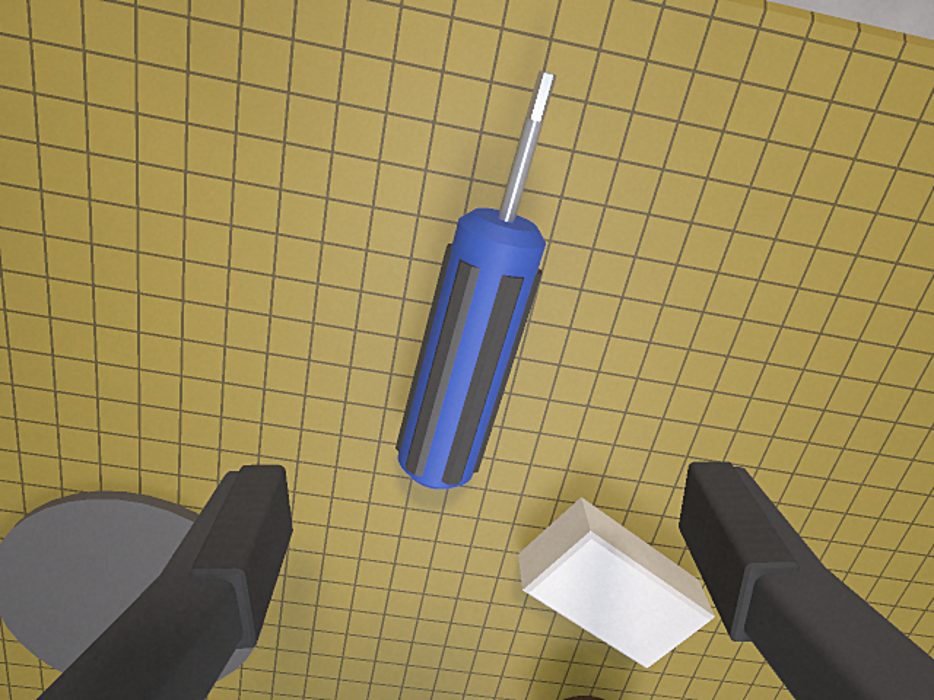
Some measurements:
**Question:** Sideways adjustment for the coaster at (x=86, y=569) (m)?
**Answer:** left 0.122

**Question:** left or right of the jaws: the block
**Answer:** right

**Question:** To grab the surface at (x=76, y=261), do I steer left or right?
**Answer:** left

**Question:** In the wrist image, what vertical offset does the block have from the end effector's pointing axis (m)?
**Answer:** down 0.073

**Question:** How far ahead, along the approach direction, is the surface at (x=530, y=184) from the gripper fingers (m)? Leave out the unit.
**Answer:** 0.071

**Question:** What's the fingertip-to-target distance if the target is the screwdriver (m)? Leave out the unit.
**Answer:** 0.050

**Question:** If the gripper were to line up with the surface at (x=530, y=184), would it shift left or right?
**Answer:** right

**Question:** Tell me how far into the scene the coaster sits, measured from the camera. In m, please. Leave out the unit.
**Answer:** 0.214

